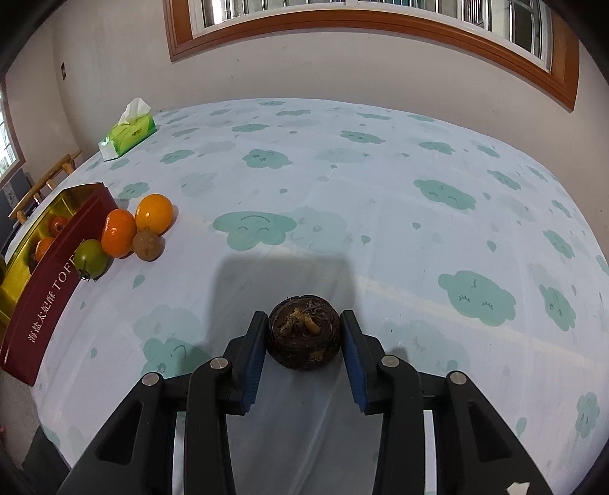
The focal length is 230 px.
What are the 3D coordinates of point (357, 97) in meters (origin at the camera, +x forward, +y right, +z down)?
(0.575, 0.162, -0.490)

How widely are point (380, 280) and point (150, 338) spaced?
15.4cm

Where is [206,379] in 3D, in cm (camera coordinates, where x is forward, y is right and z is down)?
(6.5, -3.2, 3.9)

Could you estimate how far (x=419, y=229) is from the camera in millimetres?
172

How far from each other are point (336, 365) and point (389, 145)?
28.5cm

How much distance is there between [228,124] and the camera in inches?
14.62

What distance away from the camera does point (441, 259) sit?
151 mm

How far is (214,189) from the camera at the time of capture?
8.66 inches

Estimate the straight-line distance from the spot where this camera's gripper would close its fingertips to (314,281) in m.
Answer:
0.029

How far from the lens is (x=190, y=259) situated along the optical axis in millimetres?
162

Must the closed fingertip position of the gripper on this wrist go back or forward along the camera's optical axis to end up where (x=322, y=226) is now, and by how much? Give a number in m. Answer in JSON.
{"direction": "forward", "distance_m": 0.048}

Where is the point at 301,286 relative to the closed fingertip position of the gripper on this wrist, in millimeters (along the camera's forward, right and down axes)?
(14, -2, -20)

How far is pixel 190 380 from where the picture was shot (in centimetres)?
6.4

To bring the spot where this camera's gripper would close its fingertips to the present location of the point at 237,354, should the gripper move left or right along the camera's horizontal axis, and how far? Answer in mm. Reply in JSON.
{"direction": "left", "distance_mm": 26}

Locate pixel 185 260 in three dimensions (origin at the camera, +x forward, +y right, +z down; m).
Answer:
(0.161, -0.089, 0.001)

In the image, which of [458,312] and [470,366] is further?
[458,312]

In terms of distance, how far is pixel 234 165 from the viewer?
0.251 metres

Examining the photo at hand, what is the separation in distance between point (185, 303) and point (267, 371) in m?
0.070

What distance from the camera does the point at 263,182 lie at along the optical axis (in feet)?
0.727

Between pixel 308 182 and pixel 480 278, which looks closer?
pixel 480 278

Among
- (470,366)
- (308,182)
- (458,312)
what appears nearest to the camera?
(470,366)

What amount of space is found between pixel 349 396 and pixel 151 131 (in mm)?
635

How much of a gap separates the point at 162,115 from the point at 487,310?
3.025 feet

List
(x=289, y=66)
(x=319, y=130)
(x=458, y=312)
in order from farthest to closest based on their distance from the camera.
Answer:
(x=289, y=66), (x=319, y=130), (x=458, y=312)

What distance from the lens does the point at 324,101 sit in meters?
0.444

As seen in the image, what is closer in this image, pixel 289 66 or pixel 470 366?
pixel 470 366

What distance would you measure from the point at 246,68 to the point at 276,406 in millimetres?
925
